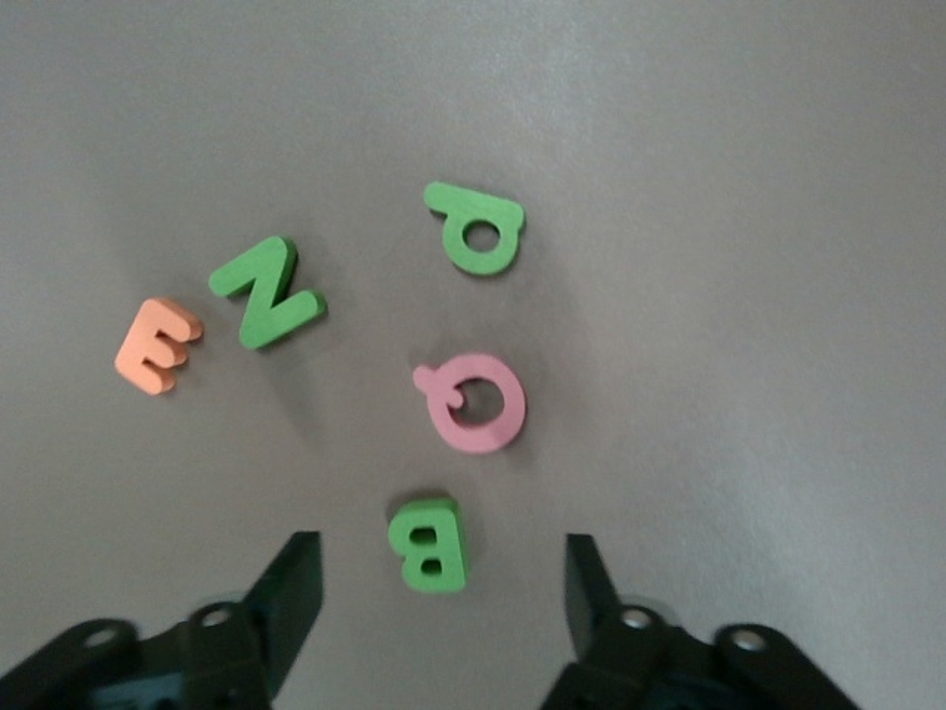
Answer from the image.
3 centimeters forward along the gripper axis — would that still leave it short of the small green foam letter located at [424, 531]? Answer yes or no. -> yes
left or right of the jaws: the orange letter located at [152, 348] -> left
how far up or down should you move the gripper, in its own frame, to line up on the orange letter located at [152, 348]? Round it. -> up: 6 centimeters
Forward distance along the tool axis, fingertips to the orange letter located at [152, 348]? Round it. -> around 4 centimeters
